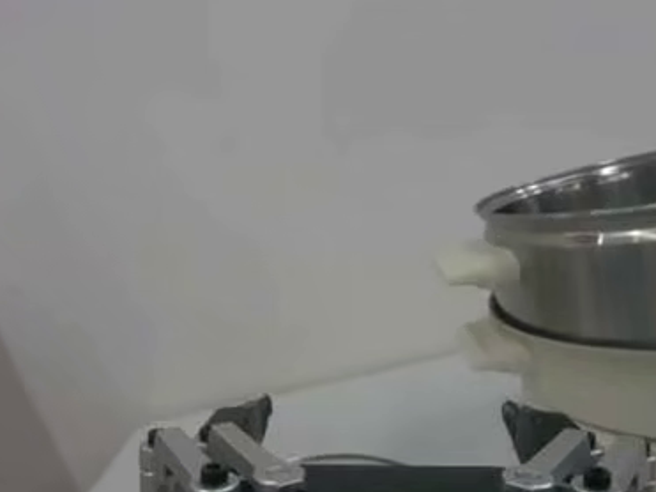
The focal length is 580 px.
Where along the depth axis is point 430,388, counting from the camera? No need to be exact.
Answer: Roughly 68 centimetres
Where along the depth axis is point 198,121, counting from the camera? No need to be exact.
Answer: Roughly 73 centimetres
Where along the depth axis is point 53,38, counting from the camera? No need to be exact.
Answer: Roughly 72 centimetres
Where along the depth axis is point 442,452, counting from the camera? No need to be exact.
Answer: Roughly 54 centimetres
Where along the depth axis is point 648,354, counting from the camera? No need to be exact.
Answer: Roughly 29 centimetres
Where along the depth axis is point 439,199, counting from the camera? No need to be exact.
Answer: Roughly 73 centimetres
